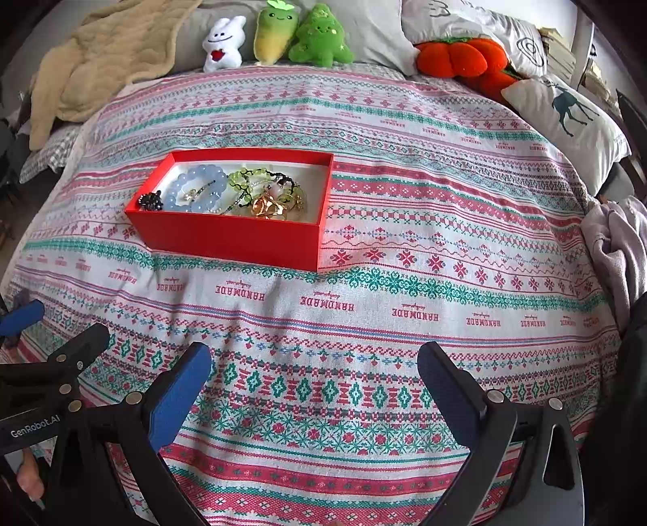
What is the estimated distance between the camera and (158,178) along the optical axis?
0.207 meters

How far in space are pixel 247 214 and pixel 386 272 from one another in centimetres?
12.2

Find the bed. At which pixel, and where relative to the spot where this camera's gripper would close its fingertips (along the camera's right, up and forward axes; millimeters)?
(404, 283), offset (72, 28, 69)

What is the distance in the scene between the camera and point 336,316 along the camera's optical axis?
0.186m

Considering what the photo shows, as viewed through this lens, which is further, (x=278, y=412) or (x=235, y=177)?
(x=235, y=177)

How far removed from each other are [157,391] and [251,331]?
11.7cm

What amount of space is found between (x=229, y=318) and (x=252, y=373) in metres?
0.049

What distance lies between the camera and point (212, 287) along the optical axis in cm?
19.3

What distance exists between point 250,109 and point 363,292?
36.1cm

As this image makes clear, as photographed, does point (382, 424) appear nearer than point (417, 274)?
Yes

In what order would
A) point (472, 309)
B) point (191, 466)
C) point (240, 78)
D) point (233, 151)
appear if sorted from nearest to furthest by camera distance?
point (191, 466), point (472, 309), point (233, 151), point (240, 78)

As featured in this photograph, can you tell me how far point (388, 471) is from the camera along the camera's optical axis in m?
0.120

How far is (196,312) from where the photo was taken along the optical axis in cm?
18.6

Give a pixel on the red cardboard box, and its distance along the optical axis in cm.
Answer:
(238,238), 18.3 cm

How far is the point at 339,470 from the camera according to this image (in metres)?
0.121

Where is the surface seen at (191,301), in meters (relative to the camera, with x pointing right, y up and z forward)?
(-0.105, -0.024, 0.189)

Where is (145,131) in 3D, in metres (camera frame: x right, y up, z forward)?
(-0.316, 0.263, 0.321)

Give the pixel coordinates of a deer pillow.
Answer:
(566, 117)

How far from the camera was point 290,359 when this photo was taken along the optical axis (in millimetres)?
170

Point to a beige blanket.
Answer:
(109, 57)

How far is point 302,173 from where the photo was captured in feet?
0.704

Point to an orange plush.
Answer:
(457,58)
